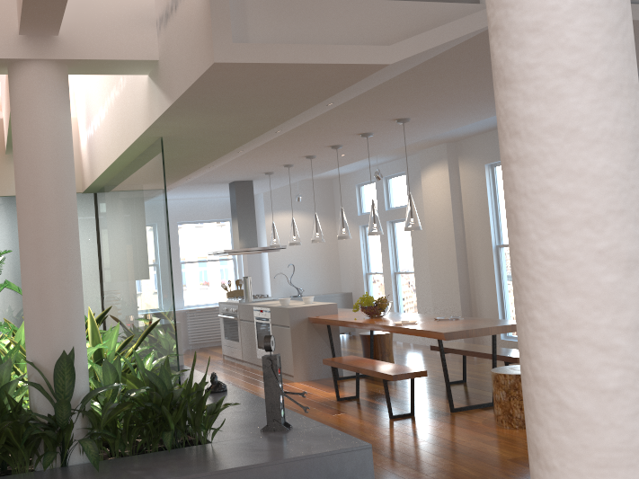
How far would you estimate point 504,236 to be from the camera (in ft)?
32.0

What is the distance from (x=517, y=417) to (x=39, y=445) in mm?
3437

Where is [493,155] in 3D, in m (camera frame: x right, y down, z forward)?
(2.08, -1.00, 9.63)

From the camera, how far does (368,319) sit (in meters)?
8.12

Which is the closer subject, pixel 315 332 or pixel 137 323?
pixel 137 323

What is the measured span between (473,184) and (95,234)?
4.65 meters

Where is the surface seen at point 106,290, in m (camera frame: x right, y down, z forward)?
(-2.23, 0.54, 8.25)

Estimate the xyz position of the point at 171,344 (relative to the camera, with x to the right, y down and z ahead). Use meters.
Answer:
(-1.01, 0.72, 5.42)

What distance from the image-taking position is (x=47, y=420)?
4.13m

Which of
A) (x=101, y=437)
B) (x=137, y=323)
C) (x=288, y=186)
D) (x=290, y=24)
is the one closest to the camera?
(x=290, y=24)

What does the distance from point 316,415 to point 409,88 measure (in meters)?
2.97

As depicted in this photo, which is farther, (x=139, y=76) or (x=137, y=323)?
(x=137, y=323)

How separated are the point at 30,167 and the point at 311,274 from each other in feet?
31.6

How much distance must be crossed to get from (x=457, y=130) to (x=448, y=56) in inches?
179

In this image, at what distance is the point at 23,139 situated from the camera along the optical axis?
14.0ft

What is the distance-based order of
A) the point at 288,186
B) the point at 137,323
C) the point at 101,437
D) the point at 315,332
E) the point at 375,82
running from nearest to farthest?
the point at 101,437, the point at 375,82, the point at 137,323, the point at 315,332, the point at 288,186

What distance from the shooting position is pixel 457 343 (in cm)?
818

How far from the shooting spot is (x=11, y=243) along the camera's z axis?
8242 mm

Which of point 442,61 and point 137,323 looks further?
point 137,323

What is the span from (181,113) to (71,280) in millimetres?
1142

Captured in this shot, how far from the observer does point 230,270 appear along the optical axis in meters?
13.8

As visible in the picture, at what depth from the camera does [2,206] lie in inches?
324

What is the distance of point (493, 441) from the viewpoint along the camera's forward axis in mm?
5635
